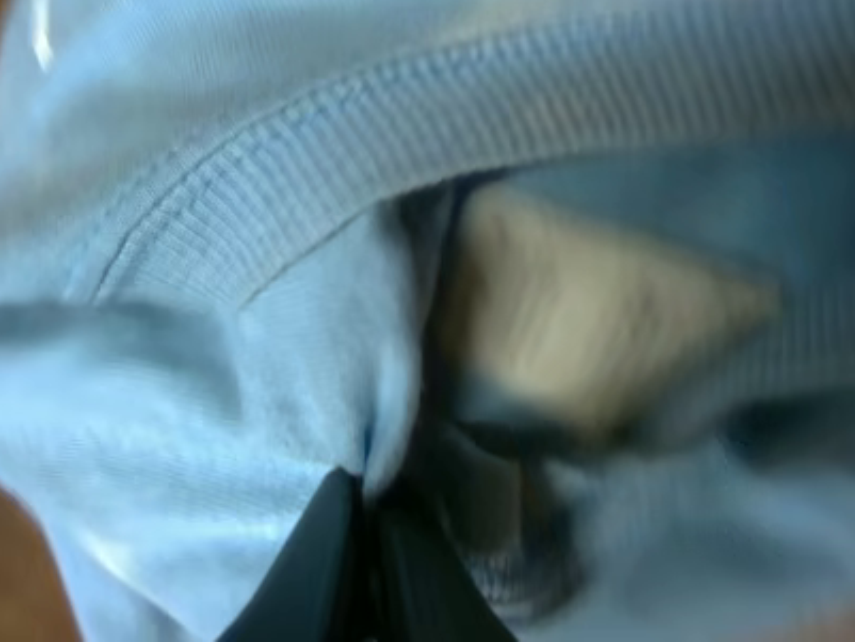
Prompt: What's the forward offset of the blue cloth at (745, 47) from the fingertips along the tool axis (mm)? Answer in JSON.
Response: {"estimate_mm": 24}

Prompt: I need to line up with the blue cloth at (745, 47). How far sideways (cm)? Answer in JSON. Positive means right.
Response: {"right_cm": 5}

